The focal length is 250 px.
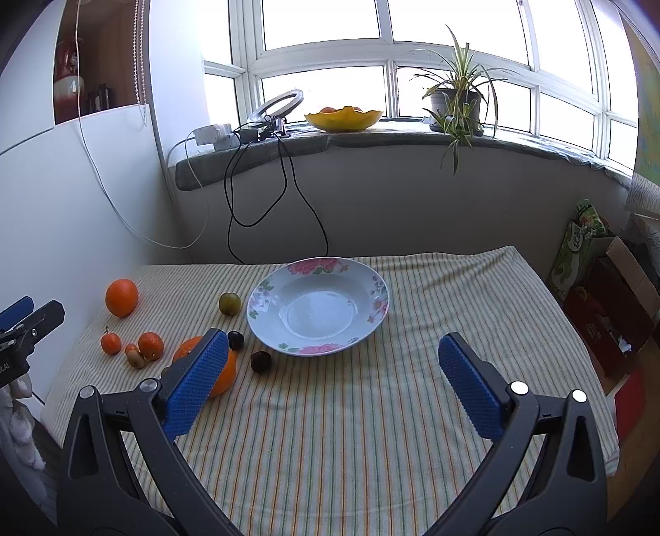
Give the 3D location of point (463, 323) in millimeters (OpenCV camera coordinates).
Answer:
(168, 79, 284)

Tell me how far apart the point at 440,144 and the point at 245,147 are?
44.2 centimetres

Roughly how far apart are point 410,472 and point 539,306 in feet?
0.916

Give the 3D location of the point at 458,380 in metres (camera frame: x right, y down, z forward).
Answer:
(0.050, 0.047, 0.083)

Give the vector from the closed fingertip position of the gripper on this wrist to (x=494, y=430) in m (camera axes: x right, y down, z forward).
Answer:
(0.049, 0.016, -0.076)

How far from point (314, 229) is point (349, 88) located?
91.1cm

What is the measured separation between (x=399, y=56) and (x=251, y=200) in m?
1.040

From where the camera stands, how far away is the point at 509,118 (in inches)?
39.95

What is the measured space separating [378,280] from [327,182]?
1.012 ft

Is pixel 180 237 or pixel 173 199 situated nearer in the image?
pixel 173 199

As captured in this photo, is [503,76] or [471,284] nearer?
[471,284]

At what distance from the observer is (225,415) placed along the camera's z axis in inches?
8.16

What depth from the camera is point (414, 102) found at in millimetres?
1054

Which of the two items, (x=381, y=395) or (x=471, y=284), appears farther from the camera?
(x=471, y=284)

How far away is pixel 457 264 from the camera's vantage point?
37.5 cm

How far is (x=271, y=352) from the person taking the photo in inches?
11.17

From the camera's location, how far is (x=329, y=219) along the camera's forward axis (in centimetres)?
60.2

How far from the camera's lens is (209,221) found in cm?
62.3

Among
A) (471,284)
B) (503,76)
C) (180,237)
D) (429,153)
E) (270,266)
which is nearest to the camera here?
(471,284)

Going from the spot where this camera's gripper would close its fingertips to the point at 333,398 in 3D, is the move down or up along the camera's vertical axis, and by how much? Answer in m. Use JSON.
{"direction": "down", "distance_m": 0.099}

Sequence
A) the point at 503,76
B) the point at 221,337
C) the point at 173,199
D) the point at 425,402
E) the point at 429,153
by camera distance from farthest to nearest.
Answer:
1. the point at 503,76
2. the point at 173,199
3. the point at 429,153
4. the point at 425,402
5. the point at 221,337

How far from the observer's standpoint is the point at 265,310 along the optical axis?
0.316 m

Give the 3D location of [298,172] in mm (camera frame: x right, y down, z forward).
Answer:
(-73, -196, 544)

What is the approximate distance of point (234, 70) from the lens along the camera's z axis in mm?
882

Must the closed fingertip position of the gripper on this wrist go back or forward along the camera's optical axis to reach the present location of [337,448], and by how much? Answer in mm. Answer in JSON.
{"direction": "forward", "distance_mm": 49}

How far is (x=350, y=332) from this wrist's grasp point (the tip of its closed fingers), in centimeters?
15.7

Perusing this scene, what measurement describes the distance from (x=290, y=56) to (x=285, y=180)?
936 millimetres
